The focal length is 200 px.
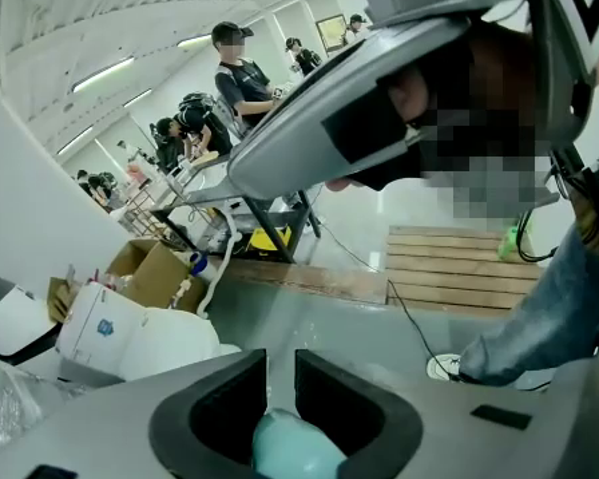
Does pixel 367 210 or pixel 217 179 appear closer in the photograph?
pixel 217 179

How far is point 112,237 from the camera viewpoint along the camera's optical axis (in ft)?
4.114

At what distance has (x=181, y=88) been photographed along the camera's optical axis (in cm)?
508.9

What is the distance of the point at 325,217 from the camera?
1966mm

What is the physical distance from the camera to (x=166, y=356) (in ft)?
1.934

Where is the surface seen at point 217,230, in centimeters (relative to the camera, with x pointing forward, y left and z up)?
(151.3, 64.3, 7.4)

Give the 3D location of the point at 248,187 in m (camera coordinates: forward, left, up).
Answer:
(0.097, 0.025, 0.026)

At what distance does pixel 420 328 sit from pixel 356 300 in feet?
1.124

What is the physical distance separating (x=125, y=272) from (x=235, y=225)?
1.000m

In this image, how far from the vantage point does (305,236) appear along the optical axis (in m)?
1.884

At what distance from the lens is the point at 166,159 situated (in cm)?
306.1

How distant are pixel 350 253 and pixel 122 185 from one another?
27.033 feet

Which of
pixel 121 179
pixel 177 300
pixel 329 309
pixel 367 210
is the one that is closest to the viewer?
pixel 329 309

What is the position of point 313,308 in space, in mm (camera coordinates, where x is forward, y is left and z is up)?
(1062, -79, -373)

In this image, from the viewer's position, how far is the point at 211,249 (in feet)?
4.812

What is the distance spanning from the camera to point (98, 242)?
1129 mm

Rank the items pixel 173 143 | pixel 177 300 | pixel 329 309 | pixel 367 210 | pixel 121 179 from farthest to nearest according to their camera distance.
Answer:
pixel 121 179 → pixel 173 143 → pixel 367 210 → pixel 177 300 → pixel 329 309

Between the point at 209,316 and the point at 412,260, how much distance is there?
138.6 centimetres

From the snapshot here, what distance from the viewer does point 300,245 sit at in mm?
1832

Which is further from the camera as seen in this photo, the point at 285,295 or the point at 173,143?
the point at 173,143

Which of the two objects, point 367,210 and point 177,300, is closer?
point 177,300

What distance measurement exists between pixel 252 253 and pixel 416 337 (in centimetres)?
109.9

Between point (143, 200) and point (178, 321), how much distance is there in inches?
107.54
